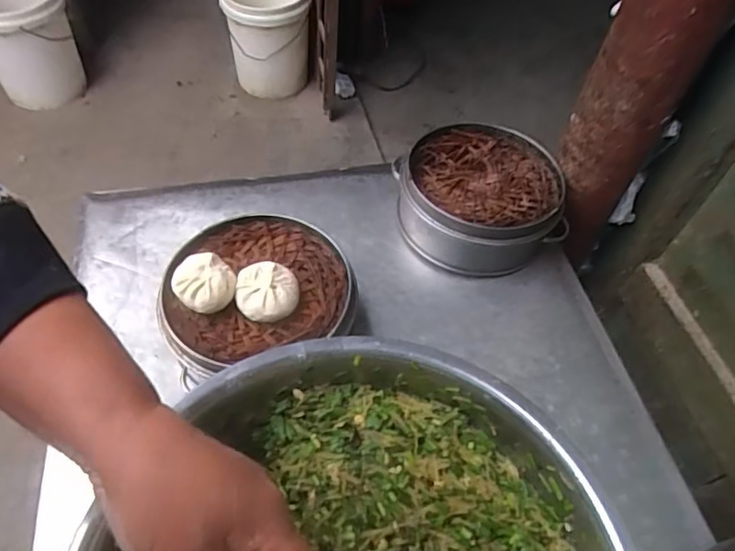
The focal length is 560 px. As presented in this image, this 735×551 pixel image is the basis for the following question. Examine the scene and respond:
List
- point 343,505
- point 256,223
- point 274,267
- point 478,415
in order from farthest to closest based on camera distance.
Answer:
point 256,223, point 274,267, point 478,415, point 343,505

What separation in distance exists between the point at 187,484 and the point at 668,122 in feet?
1.875

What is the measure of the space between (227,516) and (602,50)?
55.7 cm

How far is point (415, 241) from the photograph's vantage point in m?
0.670

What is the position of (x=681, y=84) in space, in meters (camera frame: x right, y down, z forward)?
(0.296, -0.180, 0.526)

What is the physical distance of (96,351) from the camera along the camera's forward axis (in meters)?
0.257

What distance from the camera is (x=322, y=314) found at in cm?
54.7

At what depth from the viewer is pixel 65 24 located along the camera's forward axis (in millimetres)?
1660

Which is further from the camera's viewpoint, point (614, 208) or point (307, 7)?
point (307, 7)

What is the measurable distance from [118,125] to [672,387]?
179.4cm

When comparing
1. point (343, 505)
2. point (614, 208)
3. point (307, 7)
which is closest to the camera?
point (343, 505)

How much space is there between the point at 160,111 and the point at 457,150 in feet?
4.952

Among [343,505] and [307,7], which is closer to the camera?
[343,505]

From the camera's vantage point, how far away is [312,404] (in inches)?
19.62

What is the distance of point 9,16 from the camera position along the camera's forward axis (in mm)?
1545

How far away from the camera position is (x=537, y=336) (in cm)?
61.6

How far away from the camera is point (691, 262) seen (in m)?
0.626

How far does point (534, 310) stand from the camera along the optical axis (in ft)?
2.089

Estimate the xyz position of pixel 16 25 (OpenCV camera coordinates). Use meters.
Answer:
(-0.981, -0.699, 1.554)

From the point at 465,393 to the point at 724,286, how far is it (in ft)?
1.072

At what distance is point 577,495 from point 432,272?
0.999ft

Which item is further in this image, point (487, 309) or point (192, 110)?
point (192, 110)

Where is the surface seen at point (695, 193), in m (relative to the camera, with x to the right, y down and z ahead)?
(0.353, -0.089, 0.600)
